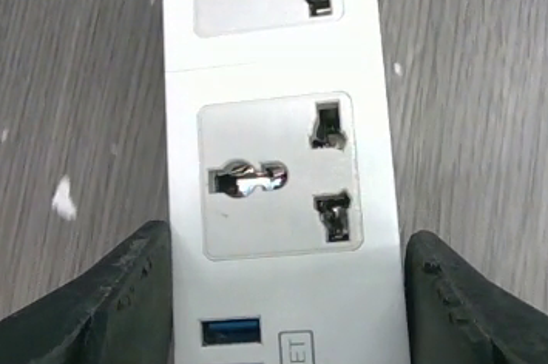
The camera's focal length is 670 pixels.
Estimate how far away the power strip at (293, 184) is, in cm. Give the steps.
True span: about 4.8 cm
Edges: (170, 191), (392, 179)
Span in the image = sqrt((392 - 170)^2 + (191 - 179)^2) = 222 px
Distance from the camera = focal length * true span / span in the image = 670 * 4.8 / 222 = 14.5 cm
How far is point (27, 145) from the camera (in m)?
0.187
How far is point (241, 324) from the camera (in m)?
0.138
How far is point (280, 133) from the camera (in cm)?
14.3
